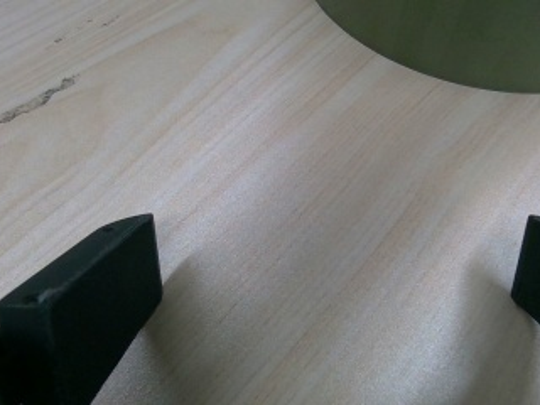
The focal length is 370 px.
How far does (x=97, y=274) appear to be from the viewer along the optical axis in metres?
0.07

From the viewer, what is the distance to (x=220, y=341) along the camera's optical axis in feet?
0.31

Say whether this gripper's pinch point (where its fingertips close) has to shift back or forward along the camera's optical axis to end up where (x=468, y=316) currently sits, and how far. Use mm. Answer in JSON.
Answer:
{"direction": "back", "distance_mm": 21}

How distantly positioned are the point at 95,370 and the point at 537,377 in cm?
9.8

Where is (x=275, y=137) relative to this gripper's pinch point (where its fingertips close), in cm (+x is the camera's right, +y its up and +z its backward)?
(-1.8, 2.9, -0.9)

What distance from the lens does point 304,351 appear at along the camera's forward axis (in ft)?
0.30

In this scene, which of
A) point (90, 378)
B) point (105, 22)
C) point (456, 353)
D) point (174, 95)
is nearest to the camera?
point (90, 378)

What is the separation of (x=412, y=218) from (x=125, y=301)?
3.05 inches

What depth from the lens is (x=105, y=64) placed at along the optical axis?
14.2cm

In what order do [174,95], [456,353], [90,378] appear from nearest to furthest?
[90,378] < [456,353] < [174,95]

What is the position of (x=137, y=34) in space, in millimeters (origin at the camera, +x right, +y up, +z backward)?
(-51, 66, -148)

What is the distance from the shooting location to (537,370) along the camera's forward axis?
8.4cm

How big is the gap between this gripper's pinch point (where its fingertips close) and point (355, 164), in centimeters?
2.1

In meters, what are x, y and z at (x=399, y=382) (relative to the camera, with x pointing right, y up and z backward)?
(0.031, -0.044, -0.086)

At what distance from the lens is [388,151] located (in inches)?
4.54

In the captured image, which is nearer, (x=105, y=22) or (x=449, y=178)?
(x=449, y=178)

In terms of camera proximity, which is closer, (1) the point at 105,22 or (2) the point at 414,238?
(2) the point at 414,238

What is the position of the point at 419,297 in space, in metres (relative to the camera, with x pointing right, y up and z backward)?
(0.040, -0.025, -0.094)

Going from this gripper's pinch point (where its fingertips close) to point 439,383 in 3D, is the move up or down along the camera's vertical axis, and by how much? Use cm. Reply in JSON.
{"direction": "down", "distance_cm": 3.7}

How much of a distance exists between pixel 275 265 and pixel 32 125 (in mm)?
97

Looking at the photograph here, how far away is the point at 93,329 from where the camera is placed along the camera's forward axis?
6.5cm

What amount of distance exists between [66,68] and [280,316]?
0.12 meters

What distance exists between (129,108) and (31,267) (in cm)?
5.8

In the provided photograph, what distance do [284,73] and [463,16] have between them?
0.06 meters

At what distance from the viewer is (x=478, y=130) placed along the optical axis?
116mm

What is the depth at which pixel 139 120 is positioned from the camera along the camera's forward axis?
0.422 ft

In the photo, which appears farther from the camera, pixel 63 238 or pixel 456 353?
pixel 63 238
